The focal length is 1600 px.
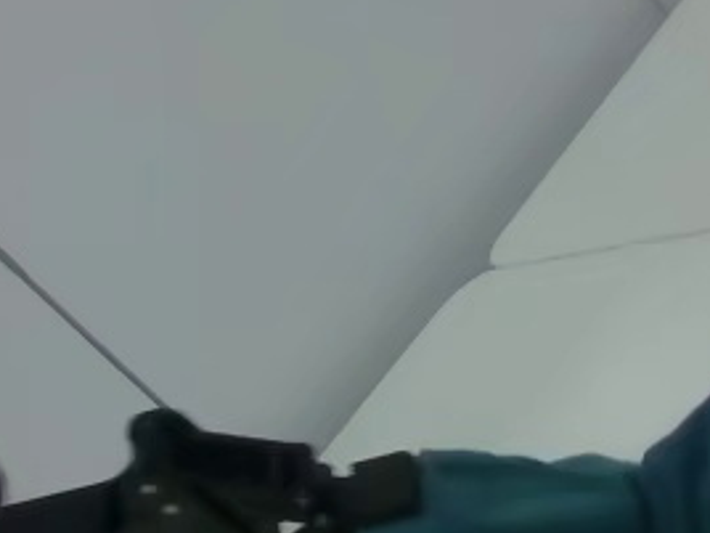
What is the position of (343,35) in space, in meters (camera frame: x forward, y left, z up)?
(0.942, 0.007, 0.133)

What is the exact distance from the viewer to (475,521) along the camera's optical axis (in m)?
0.488

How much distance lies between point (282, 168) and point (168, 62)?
0.289 feet

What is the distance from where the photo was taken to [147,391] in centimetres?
87.8

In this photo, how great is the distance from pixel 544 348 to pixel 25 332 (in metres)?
0.279

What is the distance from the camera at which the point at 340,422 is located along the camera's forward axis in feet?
3.056

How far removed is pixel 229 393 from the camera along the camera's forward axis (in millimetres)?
900

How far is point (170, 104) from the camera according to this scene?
34.93 inches

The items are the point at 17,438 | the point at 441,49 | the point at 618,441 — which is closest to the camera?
the point at 618,441

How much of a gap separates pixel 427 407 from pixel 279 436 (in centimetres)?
13.4

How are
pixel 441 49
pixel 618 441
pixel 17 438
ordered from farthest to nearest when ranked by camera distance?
pixel 441 49 > pixel 17 438 > pixel 618 441

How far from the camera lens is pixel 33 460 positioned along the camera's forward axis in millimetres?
844

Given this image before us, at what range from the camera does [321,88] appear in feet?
3.062

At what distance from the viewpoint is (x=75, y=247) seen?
2.816 ft

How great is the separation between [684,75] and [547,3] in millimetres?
151

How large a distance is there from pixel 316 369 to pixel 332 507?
1.463ft

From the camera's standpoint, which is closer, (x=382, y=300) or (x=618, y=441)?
(x=618, y=441)

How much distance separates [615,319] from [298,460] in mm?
267

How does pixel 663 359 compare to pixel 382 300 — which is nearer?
pixel 663 359

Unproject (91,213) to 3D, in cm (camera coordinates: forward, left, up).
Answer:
(86.3, 14.2, 2.9)

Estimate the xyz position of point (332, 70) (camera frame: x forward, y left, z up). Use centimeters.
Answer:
(93.8, 1.3, 11.3)

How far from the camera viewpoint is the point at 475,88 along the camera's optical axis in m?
0.984

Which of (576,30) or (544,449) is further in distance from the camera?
(576,30)
